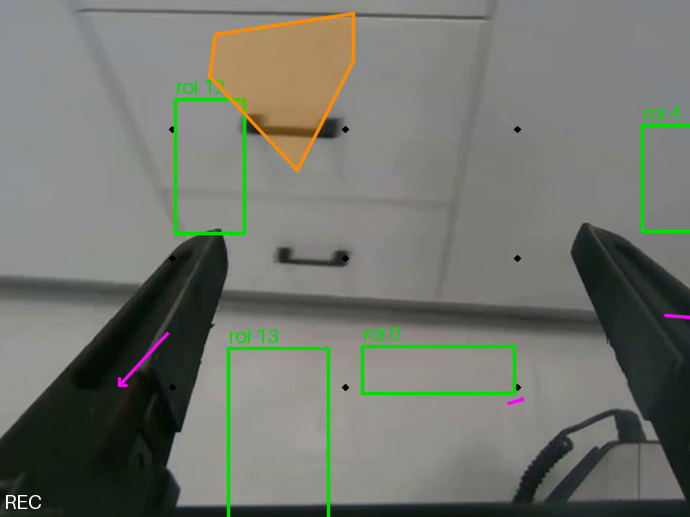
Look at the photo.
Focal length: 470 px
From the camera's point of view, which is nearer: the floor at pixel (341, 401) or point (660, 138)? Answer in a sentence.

Of the floor at pixel (341, 401) and point (660, 138), the one in front from the camera's view is point (660, 138).

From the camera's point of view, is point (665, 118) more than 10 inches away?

yep

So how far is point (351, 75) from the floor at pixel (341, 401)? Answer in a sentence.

The straight-line distance between point (351, 75) and the floor at pixel (341, 401) is 20.0 inches.

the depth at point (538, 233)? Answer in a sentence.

From where the picture was taken, point (538, 233) is about 24.6 inches away.

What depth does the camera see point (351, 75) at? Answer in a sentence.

Point (351, 75) lies at roughly 18.9 inches from the camera.

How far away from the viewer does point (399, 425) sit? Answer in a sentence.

Looking through the camera, point (399, 425) is about 29.2 inches away.

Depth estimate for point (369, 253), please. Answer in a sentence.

The camera is separated from point (369, 253) by 27.1 inches.

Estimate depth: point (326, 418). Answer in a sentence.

Point (326, 418) has a depth from the camera of 29.5 inches.

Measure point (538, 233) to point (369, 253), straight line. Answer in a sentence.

A straight line from point (538, 233) to point (369, 253) would be 9.2 inches long.

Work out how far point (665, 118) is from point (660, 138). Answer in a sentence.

Point (665, 118) and point (660, 138) are 1.0 inches apart.

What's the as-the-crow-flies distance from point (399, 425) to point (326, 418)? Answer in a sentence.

The 3D distance between point (399, 425) and point (326, 418) comes to 4.6 inches.

